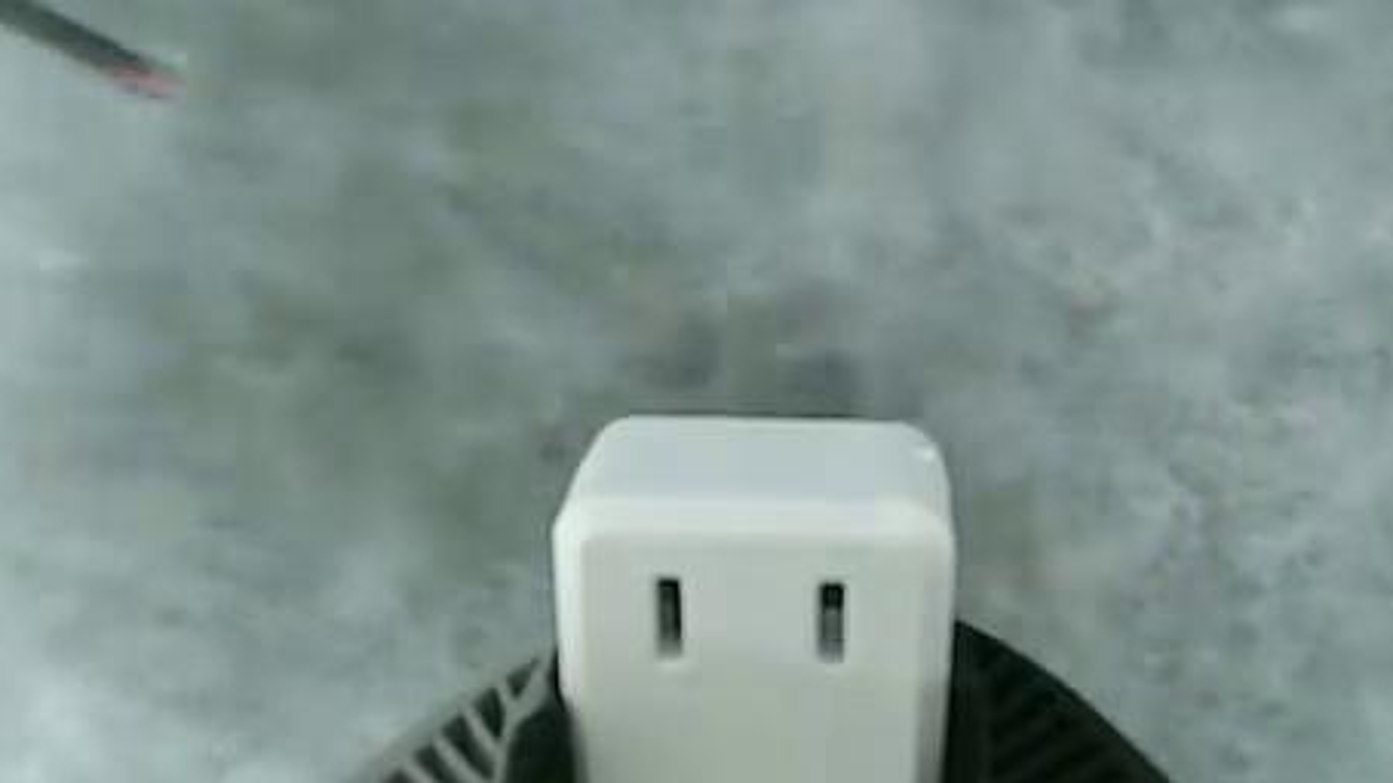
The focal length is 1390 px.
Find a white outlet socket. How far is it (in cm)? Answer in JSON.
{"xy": [756, 551], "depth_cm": 10.6}
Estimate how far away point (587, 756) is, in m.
0.12
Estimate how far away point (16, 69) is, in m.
0.13
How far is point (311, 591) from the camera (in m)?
0.15
